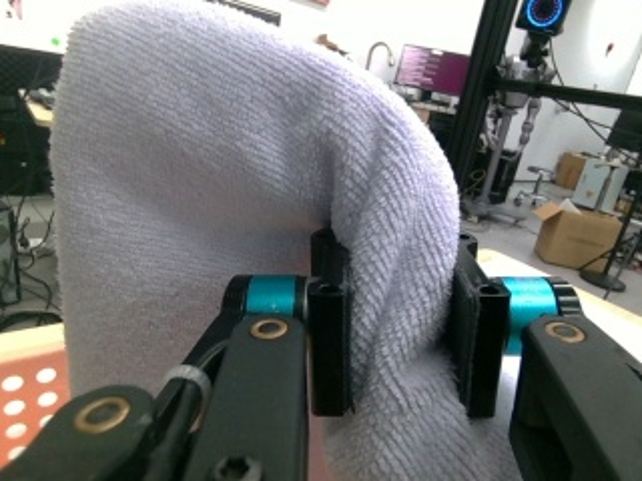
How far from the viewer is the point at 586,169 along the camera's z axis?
13.131 ft

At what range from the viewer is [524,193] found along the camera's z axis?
4.448 metres

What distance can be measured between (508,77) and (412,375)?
1.571m

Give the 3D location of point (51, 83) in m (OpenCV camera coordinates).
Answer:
(-0.962, -0.563, 1.607)

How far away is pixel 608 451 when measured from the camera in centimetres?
4.7

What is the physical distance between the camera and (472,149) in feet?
5.047

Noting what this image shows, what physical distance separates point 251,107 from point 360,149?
0.024 meters

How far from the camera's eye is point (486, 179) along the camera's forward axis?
3.858 meters

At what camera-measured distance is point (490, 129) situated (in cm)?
368.8

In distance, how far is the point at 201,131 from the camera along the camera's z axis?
9.1 cm

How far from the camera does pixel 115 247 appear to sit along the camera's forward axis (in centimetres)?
10.1

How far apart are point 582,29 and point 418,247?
18.260 ft

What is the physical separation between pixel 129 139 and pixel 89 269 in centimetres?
3.2

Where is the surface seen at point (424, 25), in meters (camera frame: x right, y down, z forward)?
(0.945, -1.968, 3.907)

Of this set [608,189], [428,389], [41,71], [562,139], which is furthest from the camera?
[562,139]

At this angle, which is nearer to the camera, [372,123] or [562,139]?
[372,123]

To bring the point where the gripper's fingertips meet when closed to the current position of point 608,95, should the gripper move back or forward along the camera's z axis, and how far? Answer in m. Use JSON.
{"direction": "forward", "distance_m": 1.030}

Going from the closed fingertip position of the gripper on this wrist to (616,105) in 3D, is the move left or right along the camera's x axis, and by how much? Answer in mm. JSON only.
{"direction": "right", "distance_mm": 789}

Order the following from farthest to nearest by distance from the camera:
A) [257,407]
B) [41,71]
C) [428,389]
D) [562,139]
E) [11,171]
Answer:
[562,139]
[11,171]
[41,71]
[428,389]
[257,407]

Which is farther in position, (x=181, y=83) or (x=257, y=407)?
(x=181, y=83)

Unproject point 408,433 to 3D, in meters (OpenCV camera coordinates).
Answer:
(0.016, 0.035, 0.078)

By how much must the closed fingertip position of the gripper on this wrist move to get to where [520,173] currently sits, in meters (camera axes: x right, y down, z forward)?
(2.174, -0.745, 4.530)

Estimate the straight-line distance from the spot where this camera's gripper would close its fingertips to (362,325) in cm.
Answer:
3.2

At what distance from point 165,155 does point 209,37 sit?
0.026m

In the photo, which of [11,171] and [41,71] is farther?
[11,171]

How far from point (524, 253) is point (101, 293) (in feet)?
10.600

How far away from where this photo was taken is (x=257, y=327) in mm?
71
